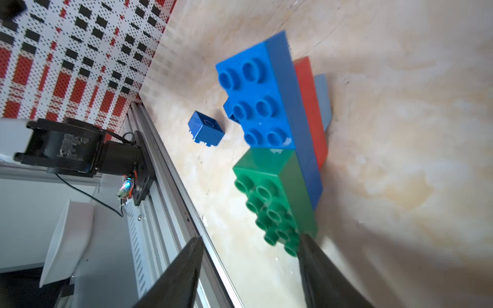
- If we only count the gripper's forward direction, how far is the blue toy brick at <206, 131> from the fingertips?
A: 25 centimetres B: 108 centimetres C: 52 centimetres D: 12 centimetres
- D
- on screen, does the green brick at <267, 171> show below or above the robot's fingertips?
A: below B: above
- B
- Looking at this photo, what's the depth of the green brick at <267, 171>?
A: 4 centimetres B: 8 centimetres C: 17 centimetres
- B
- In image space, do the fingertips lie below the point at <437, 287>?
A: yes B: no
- B
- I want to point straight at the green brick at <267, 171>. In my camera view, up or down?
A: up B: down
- A
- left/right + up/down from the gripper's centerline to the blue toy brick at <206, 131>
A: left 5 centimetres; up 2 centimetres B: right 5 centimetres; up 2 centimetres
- A
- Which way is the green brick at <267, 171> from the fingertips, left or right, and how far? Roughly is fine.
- Right 1 centimetre
